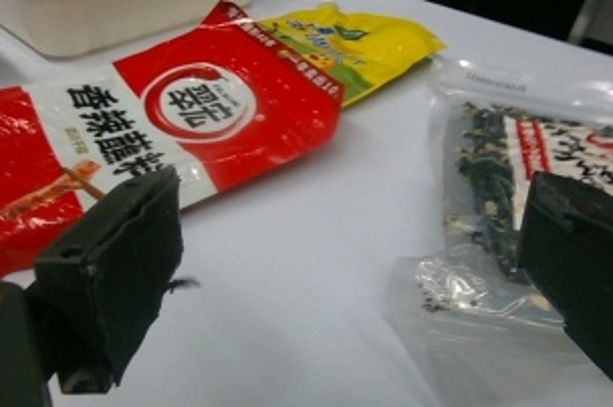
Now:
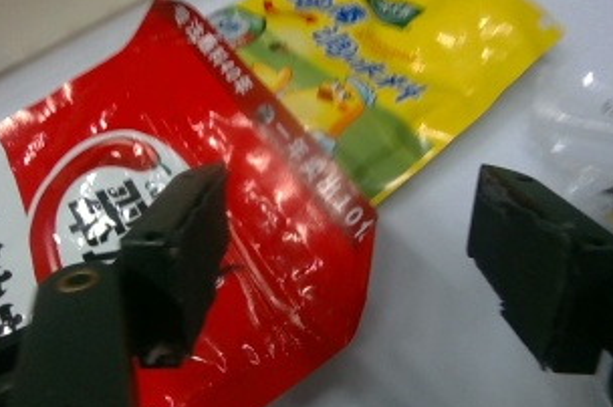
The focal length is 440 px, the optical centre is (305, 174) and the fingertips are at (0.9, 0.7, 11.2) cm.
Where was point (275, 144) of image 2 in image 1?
[289, 65]
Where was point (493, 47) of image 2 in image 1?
[406, 47]
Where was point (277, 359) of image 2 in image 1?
[289, 144]
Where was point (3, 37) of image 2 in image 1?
[112, 23]
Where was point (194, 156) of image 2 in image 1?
[241, 73]
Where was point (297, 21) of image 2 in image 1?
[294, 30]
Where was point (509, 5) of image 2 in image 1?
[417, 31]
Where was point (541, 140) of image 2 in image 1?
[437, 92]
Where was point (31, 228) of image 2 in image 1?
[144, 103]
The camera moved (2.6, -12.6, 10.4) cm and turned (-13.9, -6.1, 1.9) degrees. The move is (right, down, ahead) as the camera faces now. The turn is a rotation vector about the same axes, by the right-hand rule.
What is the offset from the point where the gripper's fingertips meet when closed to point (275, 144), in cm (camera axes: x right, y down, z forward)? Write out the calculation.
In image 1: (289, 65)
Lens distortion: small
Corrected for the turn = (289, 65) rotated by (13.9, 6.1, -1.9) degrees = (331, -59)
Shift in y = -59 - 144 = -203 px
Pixels from centre = -59 - 174 = -233 px
Depth = (focal length * move down - pixels from centre * move ahead) / shift = (440 * (-12.6) - (-233) * 10.4) / (-203) = (-5544 - (-2423.2)) / (-203) = -3120.8 / (-203) = 15.4 cm
Right of the camera = (x - centre x) * depth / focal length = (275 - 305) * 15.4 / 440 = -1.1 cm
Down from the camera = (y - centre y) * depth / focal length = (144 - 174) * 15.4 / 440 = -1.1 cm
From the fingertips = (right, down, depth) - fingertips = (-1.1, -1.1, 15.4) - (0.9, 0.7, 11.2) = (-2.0, -1.8, 4.2) cm
Between the fingers? no
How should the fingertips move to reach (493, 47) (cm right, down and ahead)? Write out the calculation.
In image 1: (406, 47)
Lens distortion: small
Corrected for the turn = (406, 47) rotated by (13.9, 6.1, -1.9) degrees = (465, -92)
Shift in y = -92 - 47 = -139 px
Pixels from centre = -92 - 174 = -266 px
Depth = (focal length * move down - pixels from centre * move ahead) / shift = (440 * (-12.6) - (-266) * 10.4) / (-139) = (-5544 - (-2766.4)) / (-139) = -2777.6 / (-139) = 20.0 cm
Right of the camera = (x - centre x) * depth / focal length = (493 - 305) * 20.0 / 440 = 8.5 cm
Down from the camera = (y - centre y) * depth / focal length = (47 - 174) * 20.0 / 440 = -5.8 cm
From the fingertips = (right, down, depth) - fingertips = (8.5, -5.8, 20.0) - (0.9, 0.7, 11.2) = (7.6, -6.5, 8.8) cm
Between the fingers? no
